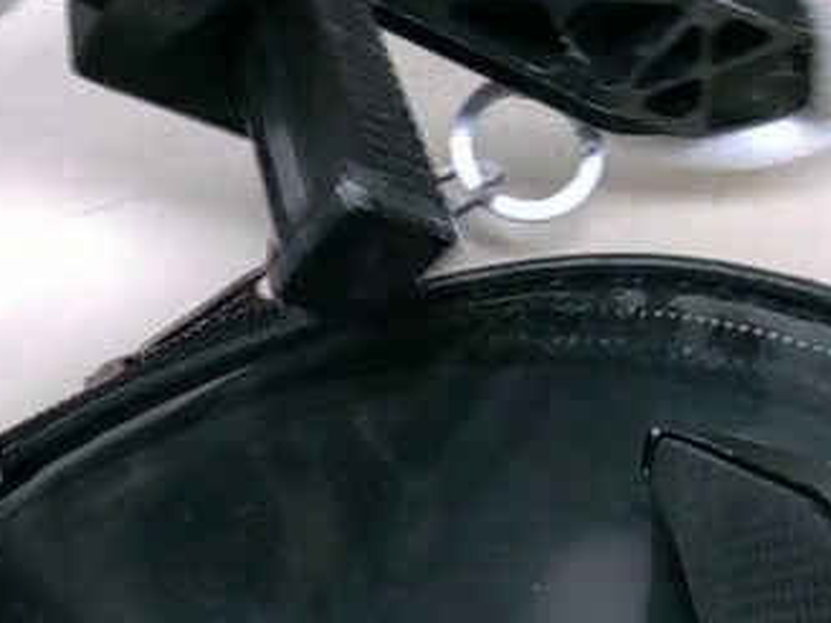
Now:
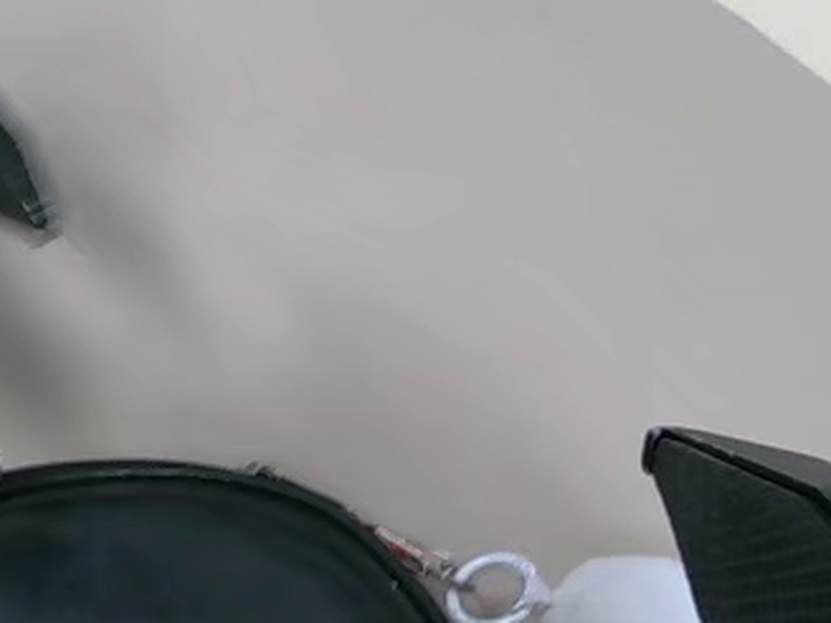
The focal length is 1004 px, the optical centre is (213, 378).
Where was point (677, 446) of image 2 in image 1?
on the gripper
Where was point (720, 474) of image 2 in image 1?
on the gripper
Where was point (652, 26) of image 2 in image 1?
out of view
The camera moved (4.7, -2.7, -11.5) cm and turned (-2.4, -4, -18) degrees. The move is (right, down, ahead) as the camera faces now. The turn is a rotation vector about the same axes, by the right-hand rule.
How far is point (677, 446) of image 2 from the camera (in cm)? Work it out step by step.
Same point in image 1: it moves with the camera, so can't triangulate
Depth by eye ≈ 10.1 cm
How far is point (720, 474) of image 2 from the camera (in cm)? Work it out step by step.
Same point in image 1: it moves with the camera, so can't triangulate
Depth by eye ≈ 9.2 cm
